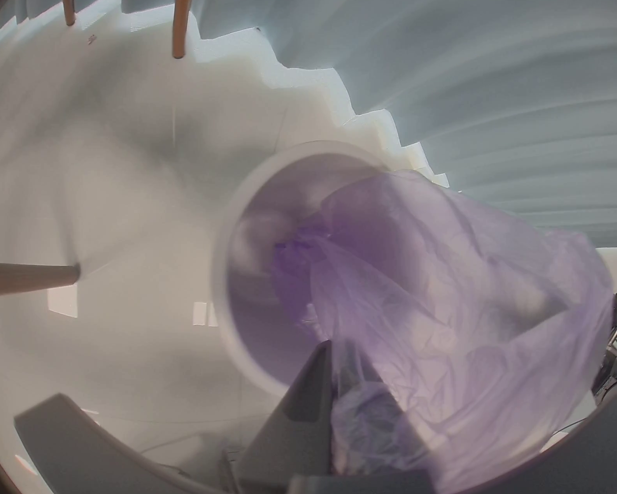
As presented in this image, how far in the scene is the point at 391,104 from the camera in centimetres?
44.5

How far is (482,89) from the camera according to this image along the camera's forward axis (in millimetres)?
267

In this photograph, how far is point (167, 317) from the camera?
28.1cm

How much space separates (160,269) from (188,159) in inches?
7.06

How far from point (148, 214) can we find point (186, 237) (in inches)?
2.82

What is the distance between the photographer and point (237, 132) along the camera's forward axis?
32.6 centimetres

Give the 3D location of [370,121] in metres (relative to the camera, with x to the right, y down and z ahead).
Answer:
(0.168, -0.355, 0.490)

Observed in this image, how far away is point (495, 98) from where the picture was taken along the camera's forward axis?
0.26m

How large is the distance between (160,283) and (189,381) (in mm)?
176

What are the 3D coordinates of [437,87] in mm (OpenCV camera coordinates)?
(294, -378, 329)

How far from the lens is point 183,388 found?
28.1 centimetres

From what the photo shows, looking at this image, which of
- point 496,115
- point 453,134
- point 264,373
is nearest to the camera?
point 264,373

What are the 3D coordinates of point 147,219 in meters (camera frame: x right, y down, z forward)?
(-0.249, -0.039, 0.266)

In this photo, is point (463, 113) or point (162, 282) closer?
point (162, 282)

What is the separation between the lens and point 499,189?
1.916 feet

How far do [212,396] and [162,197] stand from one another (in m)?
0.35

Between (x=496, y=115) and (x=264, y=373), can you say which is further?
(x=496, y=115)

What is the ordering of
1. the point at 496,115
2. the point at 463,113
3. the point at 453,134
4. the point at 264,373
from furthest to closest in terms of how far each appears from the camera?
1. the point at 453,134
2. the point at 463,113
3. the point at 496,115
4. the point at 264,373

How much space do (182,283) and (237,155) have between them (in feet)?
0.76

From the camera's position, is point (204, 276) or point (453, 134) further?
point (453, 134)

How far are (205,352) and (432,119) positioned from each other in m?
0.71

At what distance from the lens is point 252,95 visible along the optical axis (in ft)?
1.09

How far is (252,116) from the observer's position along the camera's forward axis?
13.26 inches
